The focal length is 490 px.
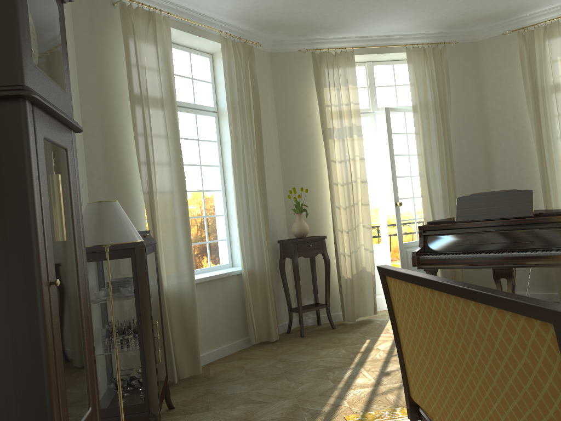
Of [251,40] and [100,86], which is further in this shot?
[251,40]

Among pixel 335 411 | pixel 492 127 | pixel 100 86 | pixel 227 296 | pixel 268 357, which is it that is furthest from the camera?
pixel 492 127

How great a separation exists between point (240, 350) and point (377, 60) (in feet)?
13.8

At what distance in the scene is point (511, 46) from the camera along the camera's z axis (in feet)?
20.6

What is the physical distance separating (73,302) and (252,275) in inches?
144

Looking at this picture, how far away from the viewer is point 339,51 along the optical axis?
631cm

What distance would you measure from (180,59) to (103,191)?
6.59ft

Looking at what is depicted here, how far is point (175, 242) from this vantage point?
444 cm

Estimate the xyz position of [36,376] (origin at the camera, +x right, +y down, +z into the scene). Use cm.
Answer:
(-72, 49, 143)

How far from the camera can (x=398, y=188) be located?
642 centimetres

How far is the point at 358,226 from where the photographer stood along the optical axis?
20.2 ft

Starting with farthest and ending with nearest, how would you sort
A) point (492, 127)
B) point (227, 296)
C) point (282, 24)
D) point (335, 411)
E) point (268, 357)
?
point (492, 127) > point (282, 24) > point (227, 296) > point (268, 357) > point (335, 411)

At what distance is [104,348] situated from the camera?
10.0 ft

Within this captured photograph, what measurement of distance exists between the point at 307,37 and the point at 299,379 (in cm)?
410

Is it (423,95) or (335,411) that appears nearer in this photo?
(335,411)

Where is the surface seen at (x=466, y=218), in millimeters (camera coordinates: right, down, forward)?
(1873, 80, 4891)

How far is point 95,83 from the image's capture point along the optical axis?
416 centimetres

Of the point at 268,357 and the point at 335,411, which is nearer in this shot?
the point at 335,411

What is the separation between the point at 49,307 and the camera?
4.86 ft

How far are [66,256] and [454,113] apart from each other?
586 cm

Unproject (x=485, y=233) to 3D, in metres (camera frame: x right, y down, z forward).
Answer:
(2.00, 0.22, 4.74)

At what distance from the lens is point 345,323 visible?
603cm

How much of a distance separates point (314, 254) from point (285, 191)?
0.93 meters
